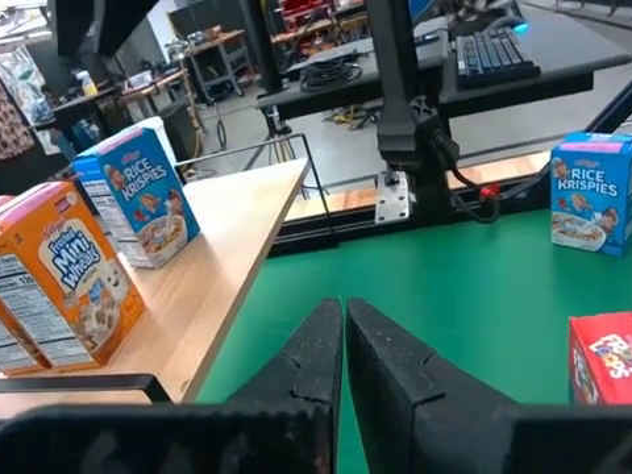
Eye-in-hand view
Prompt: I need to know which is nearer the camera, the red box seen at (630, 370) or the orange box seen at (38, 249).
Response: red box

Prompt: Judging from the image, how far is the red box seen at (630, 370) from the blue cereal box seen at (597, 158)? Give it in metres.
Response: 0.281

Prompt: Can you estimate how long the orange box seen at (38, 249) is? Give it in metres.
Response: 0.126

